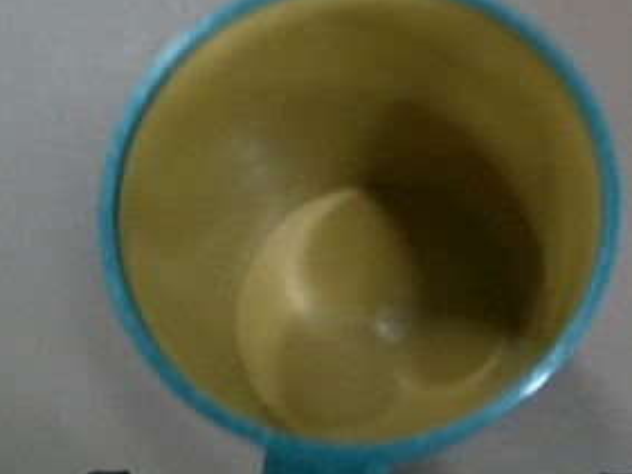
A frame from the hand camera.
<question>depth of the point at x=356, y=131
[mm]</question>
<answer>Looks like 194 mm.</answer>
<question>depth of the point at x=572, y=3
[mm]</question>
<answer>Looks like 252 mm.</answer>
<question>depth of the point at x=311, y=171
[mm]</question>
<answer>Looks like 206 mm.</answer>
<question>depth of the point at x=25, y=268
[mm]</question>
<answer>Looks like 243 mm.</answer>
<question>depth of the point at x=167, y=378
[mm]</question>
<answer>Looks like 127 mm.</answer>
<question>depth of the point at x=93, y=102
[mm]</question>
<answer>Looks like 257 mm.</answer>
